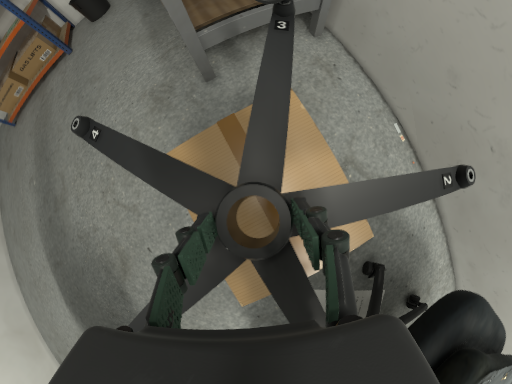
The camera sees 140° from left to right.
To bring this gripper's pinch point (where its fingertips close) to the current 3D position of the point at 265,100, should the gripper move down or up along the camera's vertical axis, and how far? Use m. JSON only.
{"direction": "up", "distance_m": 0.124}

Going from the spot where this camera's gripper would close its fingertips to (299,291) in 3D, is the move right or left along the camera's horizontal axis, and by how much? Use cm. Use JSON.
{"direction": "right", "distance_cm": 4.7}

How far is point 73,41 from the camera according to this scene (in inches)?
32.79

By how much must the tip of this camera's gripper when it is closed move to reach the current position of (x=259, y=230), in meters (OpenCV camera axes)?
(0.011, 0.057, 0.287)

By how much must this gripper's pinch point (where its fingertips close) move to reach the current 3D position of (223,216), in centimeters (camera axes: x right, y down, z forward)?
(-2.6, -0.7, 1.4)

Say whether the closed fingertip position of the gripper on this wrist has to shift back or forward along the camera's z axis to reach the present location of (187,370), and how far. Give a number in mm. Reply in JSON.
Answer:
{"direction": "back", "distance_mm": 137}

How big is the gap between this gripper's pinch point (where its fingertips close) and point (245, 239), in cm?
5.2

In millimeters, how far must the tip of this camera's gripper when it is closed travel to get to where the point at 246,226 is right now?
294

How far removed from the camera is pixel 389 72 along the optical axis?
55.4 cm

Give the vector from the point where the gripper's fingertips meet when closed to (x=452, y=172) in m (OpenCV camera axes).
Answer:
(0.245, -0.052, 0.008)

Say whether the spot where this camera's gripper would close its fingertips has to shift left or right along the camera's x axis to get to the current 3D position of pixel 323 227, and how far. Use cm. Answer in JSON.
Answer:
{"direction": "right", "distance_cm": 4.4}

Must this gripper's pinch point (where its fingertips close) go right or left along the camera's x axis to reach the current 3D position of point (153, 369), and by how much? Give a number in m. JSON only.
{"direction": "left", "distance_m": 0.019}

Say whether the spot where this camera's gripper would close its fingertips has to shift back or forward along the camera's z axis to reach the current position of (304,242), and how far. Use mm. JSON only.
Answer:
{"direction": "back", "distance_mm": 26}

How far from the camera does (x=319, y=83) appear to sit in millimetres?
687

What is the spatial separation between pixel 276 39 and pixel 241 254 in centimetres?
24.1

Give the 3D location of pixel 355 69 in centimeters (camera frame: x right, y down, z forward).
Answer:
(40.4, -49.7, 68.0)

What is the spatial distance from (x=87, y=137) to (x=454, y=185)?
1.573 ft

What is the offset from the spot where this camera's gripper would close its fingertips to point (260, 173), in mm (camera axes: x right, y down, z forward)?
(7, -46, 31)

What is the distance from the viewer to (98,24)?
2.679ft

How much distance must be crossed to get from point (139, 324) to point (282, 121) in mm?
294
